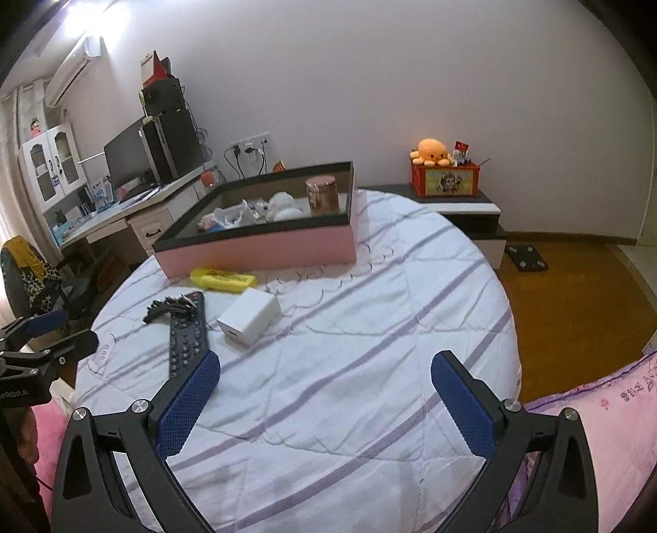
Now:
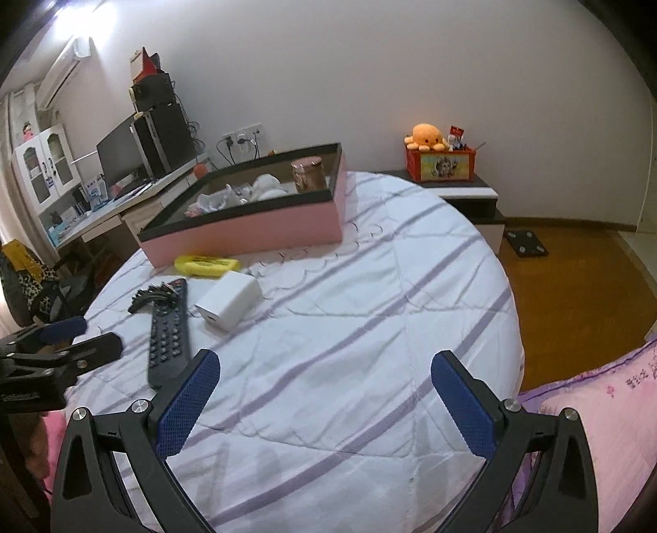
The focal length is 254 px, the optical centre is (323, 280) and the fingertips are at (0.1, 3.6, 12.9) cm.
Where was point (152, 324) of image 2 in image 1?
[171, 336]
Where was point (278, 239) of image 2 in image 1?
[294, 257]
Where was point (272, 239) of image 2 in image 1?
[288, 257]
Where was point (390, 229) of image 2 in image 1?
[401, 252]
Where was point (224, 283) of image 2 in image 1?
[245, 300]
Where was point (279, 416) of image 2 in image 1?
[303, 426]
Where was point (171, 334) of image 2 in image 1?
[192, 347]
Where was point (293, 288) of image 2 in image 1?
[311, 306]
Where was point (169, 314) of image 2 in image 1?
[188, 327]
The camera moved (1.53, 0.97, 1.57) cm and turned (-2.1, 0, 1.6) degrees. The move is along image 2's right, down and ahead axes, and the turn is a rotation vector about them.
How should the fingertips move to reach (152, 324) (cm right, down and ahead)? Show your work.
In image 1: (171, 336)
Lens distortion: too large to triangulate
Depth: about 20.7 cm
Right of the camera: about -16.9 cm
Down from the camera: about 4.4 cm
From the fingertips = (right, down, depth) - fingertips = (-16.9, 4.4, 20.7) - (0.1, 3.6, 12.9) = (-17.0, 0.8, 7.8) cm
Is that point where the fingertips would close? no
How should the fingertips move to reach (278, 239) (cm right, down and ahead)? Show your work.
In image 1: (294, 257)
Lens distortion: too large to triangulate
Depth: about 26.3 cm
Right of the camera: about -4.8 cm
Down from the camera: about -4.4 cm
From the fingertips = (right, down, depth) - fingertips = (-4.8, -4.4, 26.3) - (0.1, 3.6, 12.9) = (-4.9, -8.0, 13.4) cm
Is that point where the fingertips would close? no
